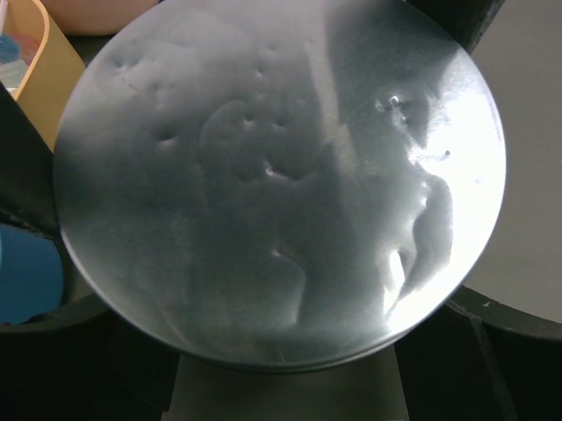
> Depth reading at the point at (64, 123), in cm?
6.6
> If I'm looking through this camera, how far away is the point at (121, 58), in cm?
7.0
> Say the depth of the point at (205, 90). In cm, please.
6.7
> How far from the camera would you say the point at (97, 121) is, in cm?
6.6
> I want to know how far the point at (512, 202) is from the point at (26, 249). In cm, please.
20.8
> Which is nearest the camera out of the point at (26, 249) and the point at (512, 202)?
point at (26, 249)
